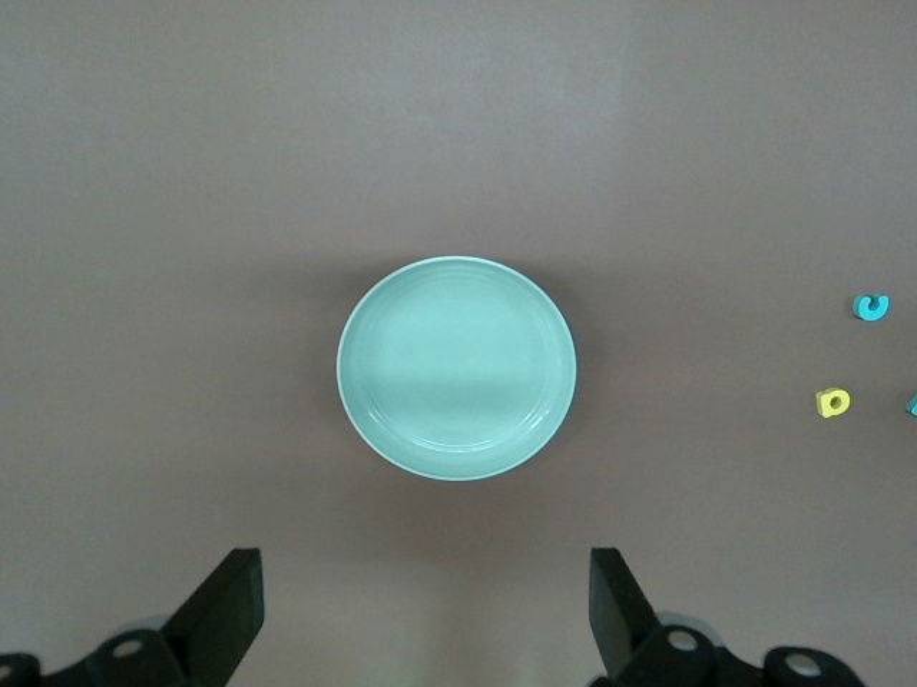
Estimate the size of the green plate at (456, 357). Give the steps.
Real size ≈ 19.7 cm
Opposite edges: (337, 368), (575, 368)
Apparent size = 575 - 337 = 238 px
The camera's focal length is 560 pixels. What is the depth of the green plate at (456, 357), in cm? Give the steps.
Depth = focal length · real size / apparent size = 560 · 19.7 / 238 = 46.4 cm
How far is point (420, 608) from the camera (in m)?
0.565
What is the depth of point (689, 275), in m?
0.460
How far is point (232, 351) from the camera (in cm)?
48.0
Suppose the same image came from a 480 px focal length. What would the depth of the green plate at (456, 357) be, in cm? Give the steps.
Depth = focal length · real size / apparent size = 480 · 19.7 / 238 = 39.7 cm
